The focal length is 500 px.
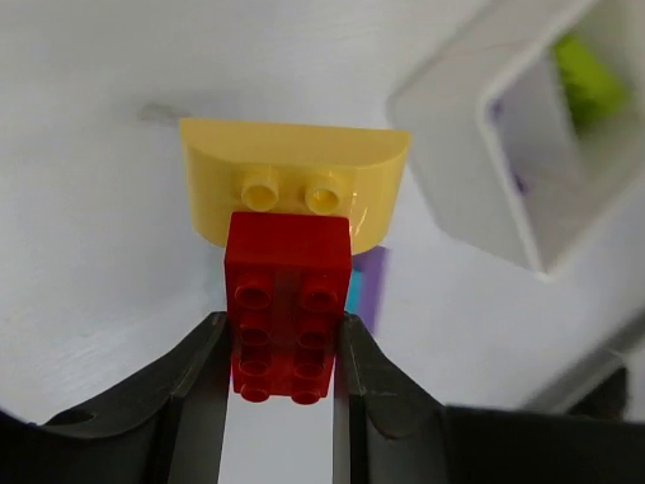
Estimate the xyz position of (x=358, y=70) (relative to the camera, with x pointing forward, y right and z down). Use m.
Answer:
(0.320, 0.022, -0.107)

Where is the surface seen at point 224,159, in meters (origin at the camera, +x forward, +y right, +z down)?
(0.123, -0.024, -0.020)

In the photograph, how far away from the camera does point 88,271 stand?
257 mm

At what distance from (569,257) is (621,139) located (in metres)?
0.13

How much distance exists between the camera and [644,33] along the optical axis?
1.469 feet

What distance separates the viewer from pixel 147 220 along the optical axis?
0.27 metres

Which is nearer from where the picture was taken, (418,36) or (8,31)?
(8,31)

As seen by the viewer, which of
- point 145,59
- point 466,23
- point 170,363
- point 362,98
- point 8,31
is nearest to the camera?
point 170,363

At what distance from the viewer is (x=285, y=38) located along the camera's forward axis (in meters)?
0.29

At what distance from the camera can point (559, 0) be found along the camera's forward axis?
30.8 cm

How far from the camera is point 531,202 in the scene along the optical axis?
38.2 cm

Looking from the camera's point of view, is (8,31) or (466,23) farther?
(466,23)

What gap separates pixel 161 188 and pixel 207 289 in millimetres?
66

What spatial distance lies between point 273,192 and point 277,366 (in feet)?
0.14

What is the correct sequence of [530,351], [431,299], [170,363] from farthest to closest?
[530,351] > [431,299] > [170,363]

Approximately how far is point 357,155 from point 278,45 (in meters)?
0.18

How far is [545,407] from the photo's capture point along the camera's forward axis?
54.1 centimetres

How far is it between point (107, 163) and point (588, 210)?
31.2 cm

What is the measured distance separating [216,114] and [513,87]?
0.21m

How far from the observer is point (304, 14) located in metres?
0.29

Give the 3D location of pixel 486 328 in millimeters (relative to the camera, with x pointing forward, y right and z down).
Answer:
(452, 147, 78)

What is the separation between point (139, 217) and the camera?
0.872ft

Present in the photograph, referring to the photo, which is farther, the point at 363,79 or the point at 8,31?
the point at 363,79
